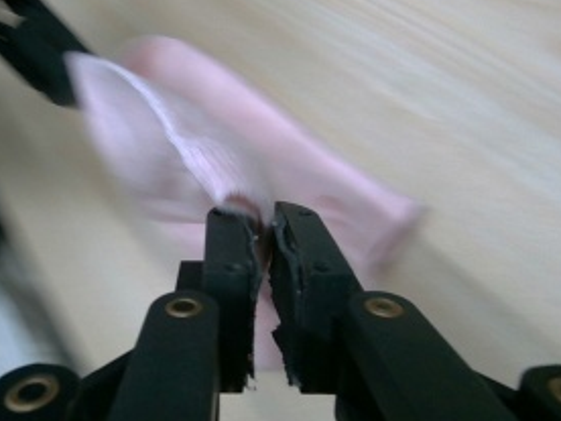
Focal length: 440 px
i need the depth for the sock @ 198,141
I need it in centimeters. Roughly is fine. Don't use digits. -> Eleven centimetres.
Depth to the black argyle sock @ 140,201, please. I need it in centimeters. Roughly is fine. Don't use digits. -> No black argyle sock in view.
